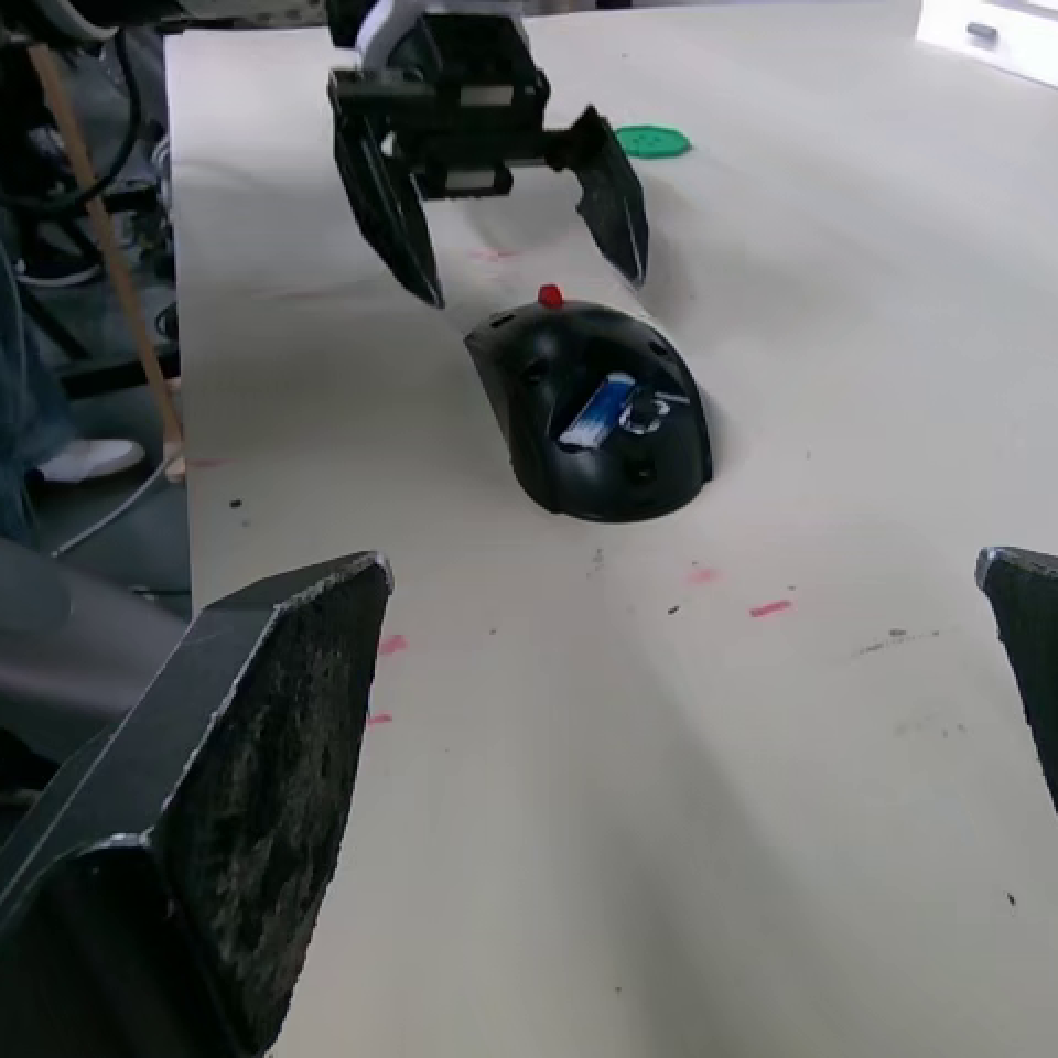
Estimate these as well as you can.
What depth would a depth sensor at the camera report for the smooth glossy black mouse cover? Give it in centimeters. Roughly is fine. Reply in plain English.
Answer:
The estimated depth of the smooth glossy black mouse cover from the camera is 27 cm.
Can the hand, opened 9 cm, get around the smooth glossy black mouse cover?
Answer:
Yes.
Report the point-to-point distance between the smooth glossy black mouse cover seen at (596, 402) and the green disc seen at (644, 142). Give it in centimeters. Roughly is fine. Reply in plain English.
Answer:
The smooth glossy black mouse cover seen at (596, 402) and the green disc seen at (644, 142) sit about 32 cm from each other.
